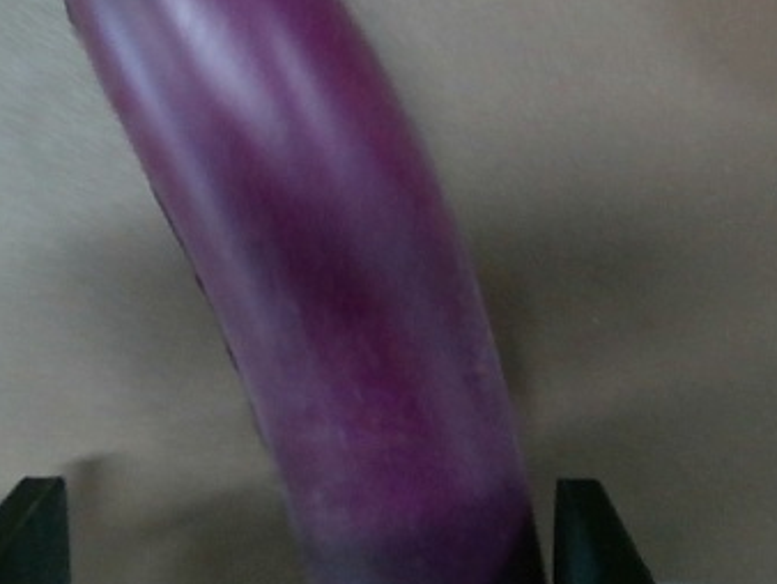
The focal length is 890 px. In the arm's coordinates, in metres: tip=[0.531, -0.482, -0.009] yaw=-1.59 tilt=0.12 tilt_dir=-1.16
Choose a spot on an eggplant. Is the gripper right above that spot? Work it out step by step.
Eggplant: at (281, 157)
Where the gripper would land: (312, 505)
Gap right in the image ≈ -0.005 m
Gap up in the image ≈ 0.065 m
Image right, in the arm's axes = (cos(yaw), sin(yaw)) = (cos(-1.59), sin(-1.59)) = (-0.019, -1.000)
Image up, in the arm's axes = (-sin(yaw), cos(yaw)) = (1.000, -0.019)
Move = gap right × image right + gap up × image up = -0.005 × (-0.019, -1.000) + 0.065 × (1.000, -0.019) = (0.065, 0.004) m
Target = tip + move = (0.531, -0.482) + (0.065, 0.004) = (0.596, -0.478) m
Distance to move = √(0.065² + 0.004²) = 0.065 m
Lined up (within 0.02 m)? 0.065 ≥ 0.02, so no
